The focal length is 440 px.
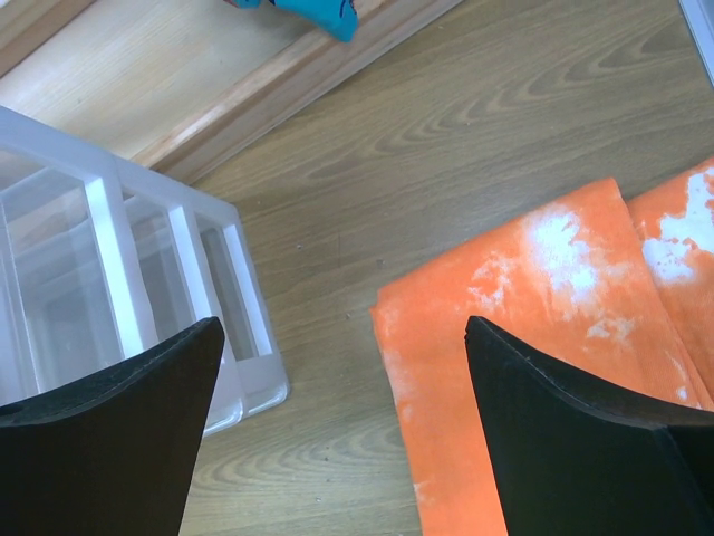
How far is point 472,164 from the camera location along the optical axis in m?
0.32

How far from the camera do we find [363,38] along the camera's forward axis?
31.7 cm

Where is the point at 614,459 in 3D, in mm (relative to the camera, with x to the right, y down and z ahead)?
(36, 27, 62)

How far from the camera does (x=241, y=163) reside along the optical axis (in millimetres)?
371

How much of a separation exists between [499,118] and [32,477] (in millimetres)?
328

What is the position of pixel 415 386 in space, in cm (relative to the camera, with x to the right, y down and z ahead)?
(3.6, 7.5, 28.4)

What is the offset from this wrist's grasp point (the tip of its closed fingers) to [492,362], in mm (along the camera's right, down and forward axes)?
(42, 5, -31)

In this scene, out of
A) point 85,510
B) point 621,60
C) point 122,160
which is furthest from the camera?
point 621,60

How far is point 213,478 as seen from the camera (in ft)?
1.16

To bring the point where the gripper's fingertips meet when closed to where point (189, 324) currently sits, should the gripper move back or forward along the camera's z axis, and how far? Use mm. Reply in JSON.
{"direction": "forward", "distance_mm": 128}

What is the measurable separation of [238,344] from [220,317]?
3.7cm

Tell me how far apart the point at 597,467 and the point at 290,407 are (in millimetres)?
298

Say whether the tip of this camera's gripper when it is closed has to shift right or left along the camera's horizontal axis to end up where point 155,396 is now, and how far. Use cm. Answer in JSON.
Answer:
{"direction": "left", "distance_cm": 4.2}

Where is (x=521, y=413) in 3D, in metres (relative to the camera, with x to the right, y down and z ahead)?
(0.036, 0.032, 0.098)

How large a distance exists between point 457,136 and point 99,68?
347 mm

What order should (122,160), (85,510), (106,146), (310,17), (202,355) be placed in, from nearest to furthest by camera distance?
(85,510), (202,355), (122,160), (310,17), (106,146)

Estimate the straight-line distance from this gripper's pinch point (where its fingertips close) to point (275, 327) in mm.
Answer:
212

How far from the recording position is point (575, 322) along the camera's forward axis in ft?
0.86

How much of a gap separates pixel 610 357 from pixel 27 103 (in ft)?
1.83

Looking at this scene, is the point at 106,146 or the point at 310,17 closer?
the point at 310,17

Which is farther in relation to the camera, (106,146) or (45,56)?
(45,56)

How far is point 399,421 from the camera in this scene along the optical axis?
287 millimetres

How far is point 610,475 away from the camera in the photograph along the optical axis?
6.3 cm

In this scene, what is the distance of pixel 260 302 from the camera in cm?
34.6

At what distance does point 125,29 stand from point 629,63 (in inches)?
17.03

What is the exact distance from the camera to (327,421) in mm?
332

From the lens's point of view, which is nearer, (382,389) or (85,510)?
(85,510)
